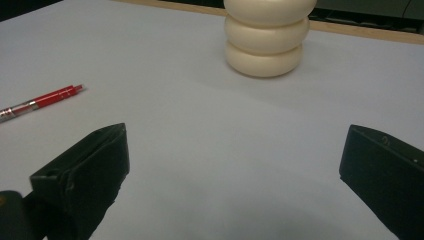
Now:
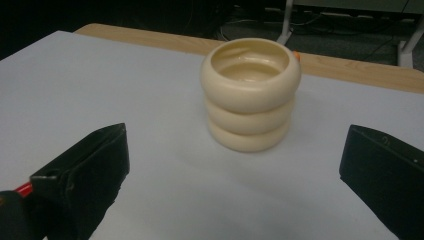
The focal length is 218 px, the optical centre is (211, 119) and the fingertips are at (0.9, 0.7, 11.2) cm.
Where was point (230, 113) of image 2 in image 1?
[248, 27]
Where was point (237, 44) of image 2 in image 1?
out of view
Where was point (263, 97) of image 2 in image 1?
[281, 8]
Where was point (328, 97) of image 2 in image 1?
[337, 46]
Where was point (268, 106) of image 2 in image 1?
[285, 19]
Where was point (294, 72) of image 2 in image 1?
out of view
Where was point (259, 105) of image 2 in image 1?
[276, 17]
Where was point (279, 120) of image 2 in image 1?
[293, 41]
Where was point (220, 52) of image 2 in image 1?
out of view
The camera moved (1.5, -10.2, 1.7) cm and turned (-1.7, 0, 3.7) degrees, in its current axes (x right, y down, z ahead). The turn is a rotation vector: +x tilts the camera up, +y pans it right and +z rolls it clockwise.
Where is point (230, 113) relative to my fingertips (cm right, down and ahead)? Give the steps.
In image 1: (248, 27)
Lens distortion: small
With the camera's turn undone = (248, 27) rotated by (1.7, 0, -3.7) degrees = (242, 17)
Shift in y = 17 - 113 = -96 px
Pixels from centre = 17 - 119 = -102 px
Depth = (focal length * move down - pixels from centre * move ahead) / shift = (218 * (-10.2) - (-102) * 1.7) / (-96) = (-2223.6 - (-173.4)) / (-96) = -2050.2 / (-96) = 21.4 cm
Right of the camera = (x - centre x) * depth / focal length = (230 - 211) * 21.4 / 218 = 1.9 cm
Down from the camera = (y - centre y) * depth / focal length = (113 - 119) * 21.4 / 218 = -0.6 cm
From the fingertips = (right, down, depth) - fingertips = (1.9, -0.6, 21.4) - (0.9, 0.7, 11.2) = (1.0, -1.3, 10.2) cm
Would closing now pinch that exact spot? no
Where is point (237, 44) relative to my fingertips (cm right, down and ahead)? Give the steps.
In image 1: out of view, so can't triangulate
Depth by eye ~ 25.1 cm
Right of the camera = (x - centre x) * depth / focal length = (237 - 211) * 25.1 / 218 = 3.0 cm
Down from the camera = (y - centre y) * depth / focal length = (44 - 119) * 25.1 / 218 = -8.6 cm
From the fingertips = (right, down, depth) - fingertips = (3.0, -8.6, 25.1) - (0.9, 0.7, 11.2) = (2.1, -9.3, 13.9) cm
Would closing now pinch that exact spot? no
